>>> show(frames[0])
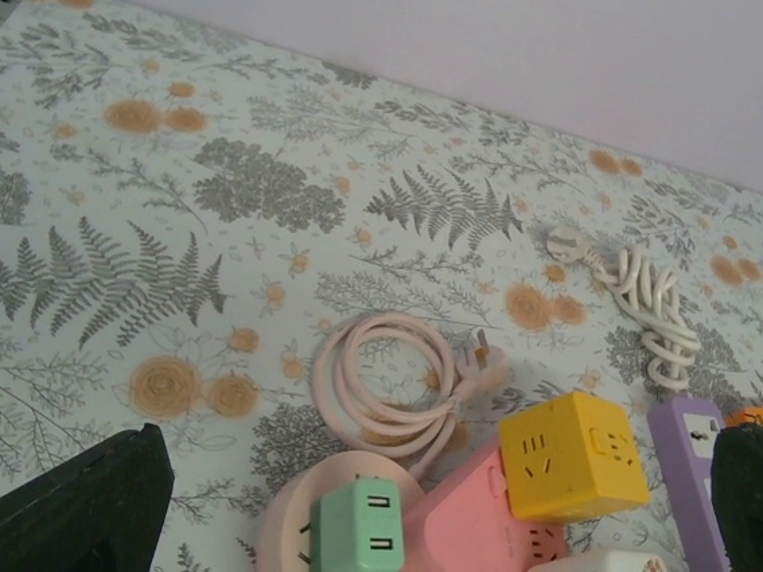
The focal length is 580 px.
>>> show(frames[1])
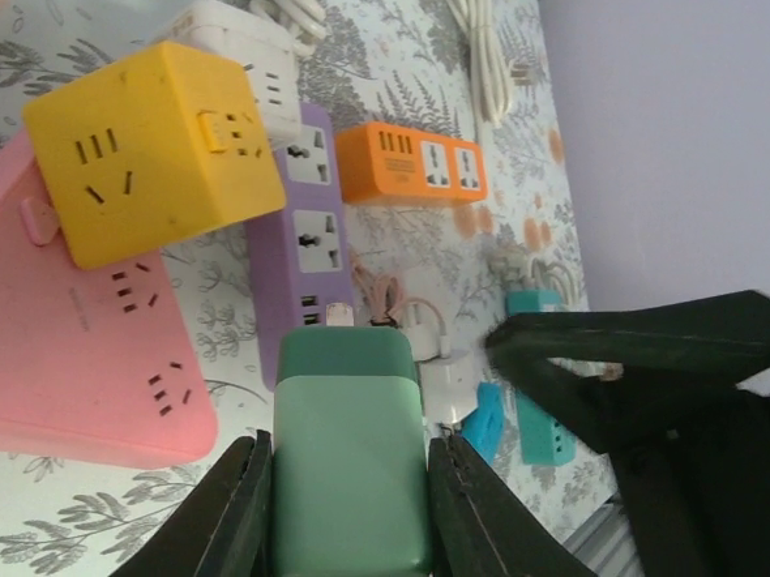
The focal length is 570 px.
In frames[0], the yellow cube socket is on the right.
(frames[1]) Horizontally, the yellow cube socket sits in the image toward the left.
